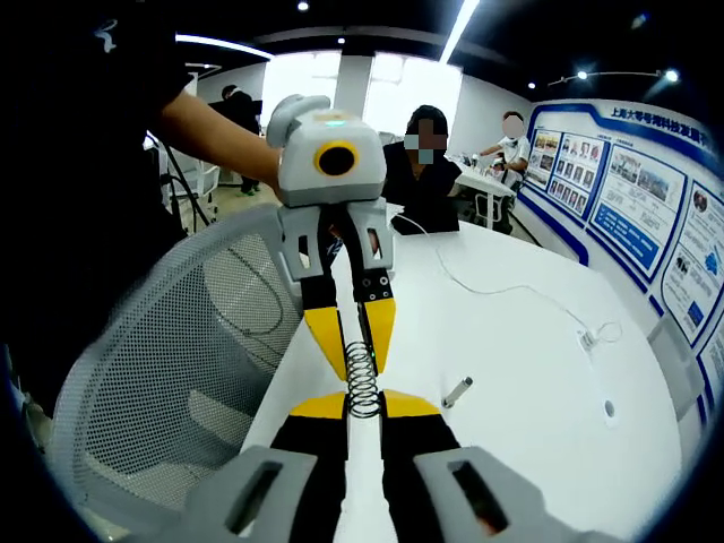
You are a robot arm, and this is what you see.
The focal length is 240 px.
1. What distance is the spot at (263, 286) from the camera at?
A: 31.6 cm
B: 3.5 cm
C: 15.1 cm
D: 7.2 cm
A
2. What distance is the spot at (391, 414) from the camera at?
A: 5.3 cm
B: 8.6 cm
B
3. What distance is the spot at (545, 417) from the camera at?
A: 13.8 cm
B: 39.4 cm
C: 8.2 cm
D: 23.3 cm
D
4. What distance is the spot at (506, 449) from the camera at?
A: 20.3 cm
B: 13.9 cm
A
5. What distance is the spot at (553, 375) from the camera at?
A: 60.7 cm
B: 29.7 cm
B
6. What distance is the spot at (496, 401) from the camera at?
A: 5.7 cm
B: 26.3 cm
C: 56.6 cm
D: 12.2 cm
B
